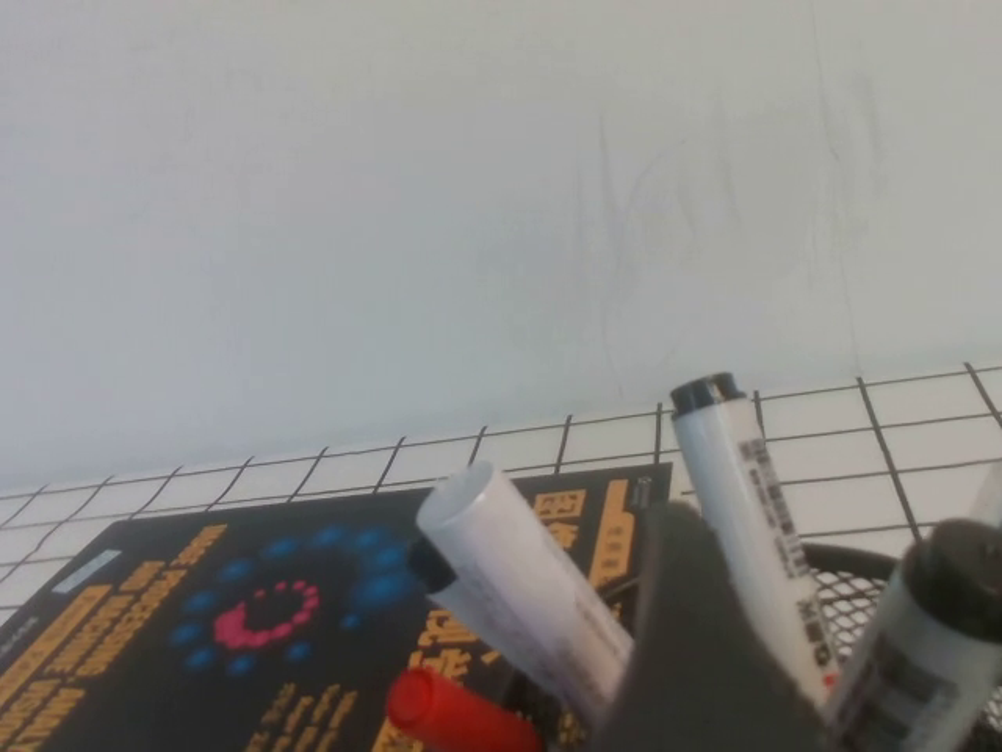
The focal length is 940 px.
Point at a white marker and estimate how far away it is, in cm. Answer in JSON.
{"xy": [509, 564], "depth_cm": 14.2}
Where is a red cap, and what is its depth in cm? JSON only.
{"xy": [436, 712], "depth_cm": 12.6}
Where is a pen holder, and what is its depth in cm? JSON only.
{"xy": [850, 575], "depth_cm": 19.0}
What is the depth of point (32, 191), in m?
0.504
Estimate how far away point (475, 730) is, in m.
0.131
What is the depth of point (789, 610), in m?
0.169
